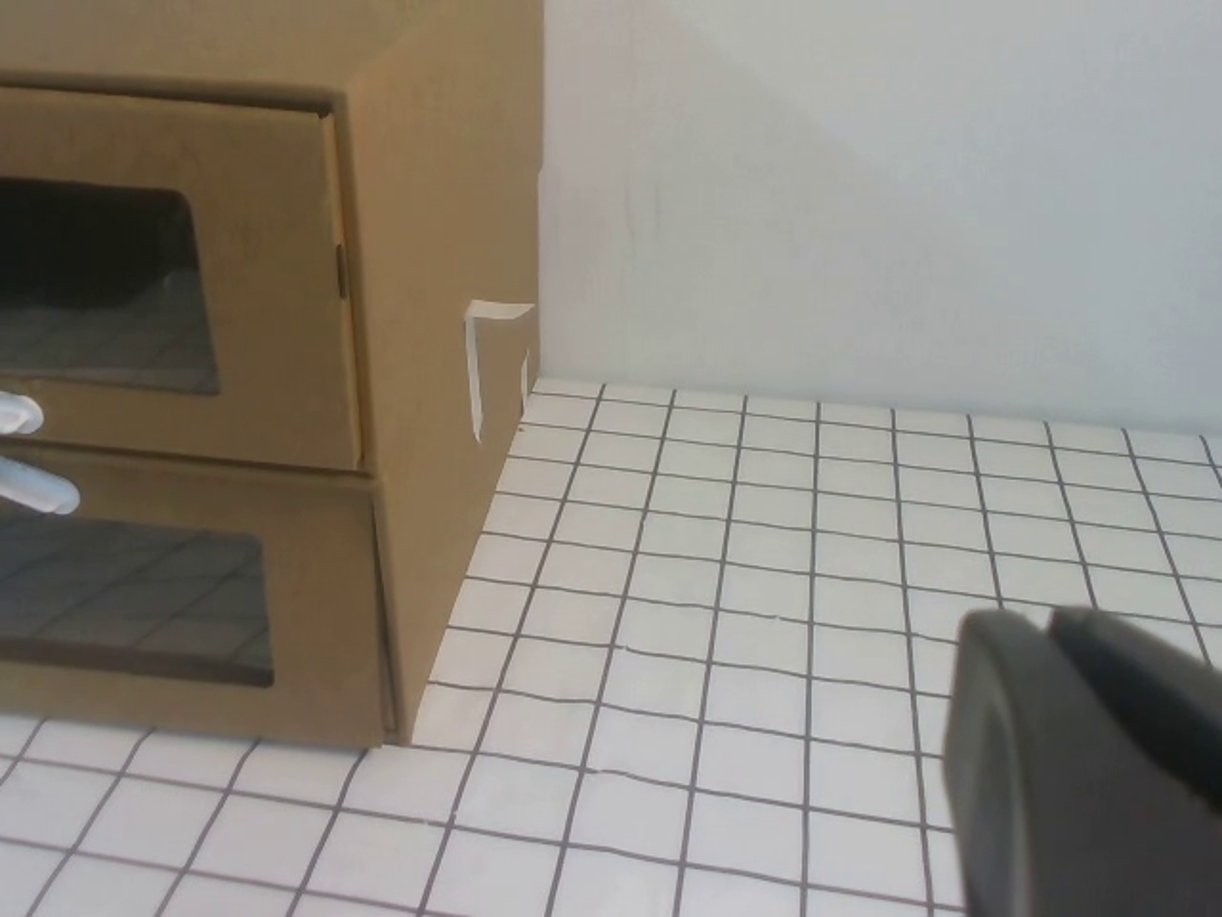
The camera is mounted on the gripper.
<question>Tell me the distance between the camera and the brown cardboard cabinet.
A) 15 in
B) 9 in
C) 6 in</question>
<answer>A</answer>
